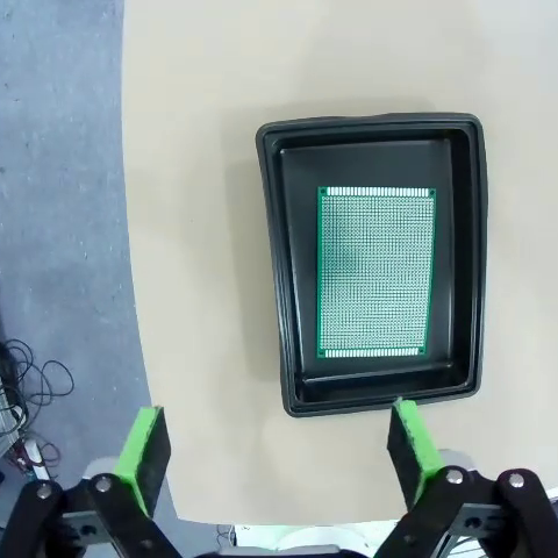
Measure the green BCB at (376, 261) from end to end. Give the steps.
Actual span ≈ 11.9 cm
Endpoints: (376, 187), (376, 356)
Apparent span = 356 - 187 = 169 px
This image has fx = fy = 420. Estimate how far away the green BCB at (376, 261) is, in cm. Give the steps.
Distance = focal length * actual span / apparent span = 420 * 11.9 / 169 = 29.6 cm
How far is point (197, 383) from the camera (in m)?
0.31
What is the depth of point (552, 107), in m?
0.24
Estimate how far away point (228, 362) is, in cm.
30.1
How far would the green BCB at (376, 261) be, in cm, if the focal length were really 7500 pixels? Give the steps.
Distance = focal length * actual span / apparent span = 7500 * 11.9 / 169 = 528.1 cm
